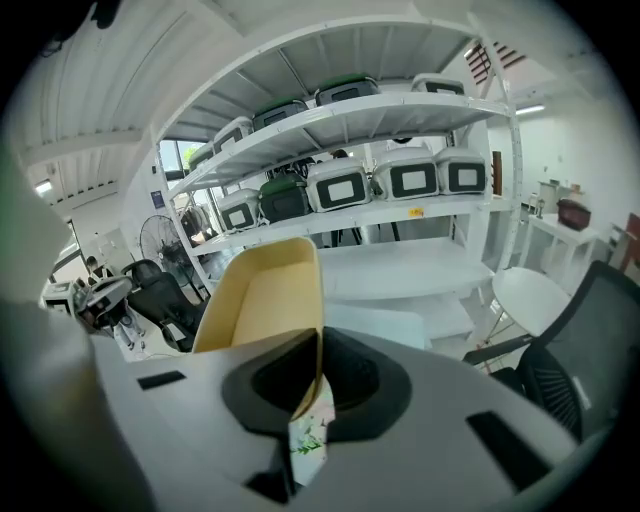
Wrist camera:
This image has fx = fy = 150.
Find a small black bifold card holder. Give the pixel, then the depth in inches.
small black bifold card holder not found
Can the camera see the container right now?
yes
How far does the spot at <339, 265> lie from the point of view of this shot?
about 40.3 inches
